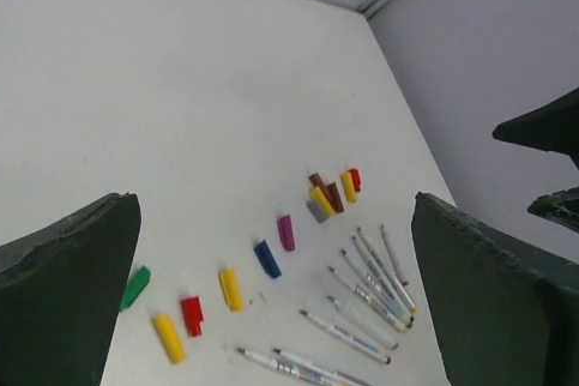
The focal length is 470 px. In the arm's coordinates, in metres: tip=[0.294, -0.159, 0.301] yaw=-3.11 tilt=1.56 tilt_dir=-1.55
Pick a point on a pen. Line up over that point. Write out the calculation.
Pen: pixel (366, 348)
Spot straight below the gripper: (26, 370)
Offset right in the picture ≈ 0.344 m
Offset up in the picture ≈ 0.076 m
Picture right, in the arm's axes = (cos(yaw), sin(yaw)) = (cos(-3.11), sin(-3.11)) = (-1.000, -0.032)
Picture up, in the arm's axes = (-sin(yaw), cos(yaw)) = (0.032, -1.000)
Move = offset right · picture right + offset up · picture up = 0.344 · (-1.000, -0.032) + 0.076 · (0.032, -1.000) = (-0.342, -0.087) m
Goal = tip + move = (0.294, -0.159) + (-0.342, -0.087) = (-0.048, -0.246) m
Length of the move = √((-0.342)² + (-0.087)²) = 0.353 m
Already lined up (within 0.02 m)? 0.353 ≥ 0.02, so no
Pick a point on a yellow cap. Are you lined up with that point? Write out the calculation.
Yellow cap: pixel (164, 326)
Spot straight below the gripper: (26, 370)
Offset right in the picture ≈ 0.095 m
Offset up in the picture ≈ 0.048 m
Picture right, in the arm's axes = (cos(yaw), sin(yaw)) = (cos(-3.11), sin(-3.11)) = (-1.000, -0.032)
Picture up, in the arm's axes = (-sin(yaw), cos(yaw)) = (0.032, -1.000)
Move = offset right · picture right + offset up · picture up = 0.095 · (-1.000, -0.032) + 0.048 · (0.032, -1.000) = (-0.093, -0.051) m
Goal = tip + move = (0.294, -0.159) + (-0.093, -0.051) = (0.201, -0.210) m
Length of the move = √((-0.093)² + (-0.051)²) = 0.106 m
Lined up (within 0.02 m)? 0.106 ≥ 0.02, so no
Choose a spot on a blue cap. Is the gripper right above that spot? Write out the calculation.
Blue cap: pixel (267, 261)
Spot straight below the gripper: (26, 370)
Offset right in the picture ≈ 0.199 m
Offset up in the picture ≈ 0.137 m
Picture right, in the arm's axes = (cos(yaw), sin(yaw)) = (cos(-3.11), sin(-3.11)) = (-1.000, -0.032)
Picture up, in the arm's axes = (-sin(yaw), cos(yaw)) = (0.032, -1.000)
Move = offset right · picture right + offset up · picture up = 0.199 · (-1.000, -0.032) + 0.137 · (0.032, -1.000) = (-0.195, -0.143) m
Goal = tip + move = (0.294, -0.159) + (-0.195, -0.143) = (0.099, -0.302) m
Length of the move = √((-0.195)² + (-0.143)²) = 0.242 m
Lined up (within 0.02 m)? 0.242 ≥ 0.02, so no
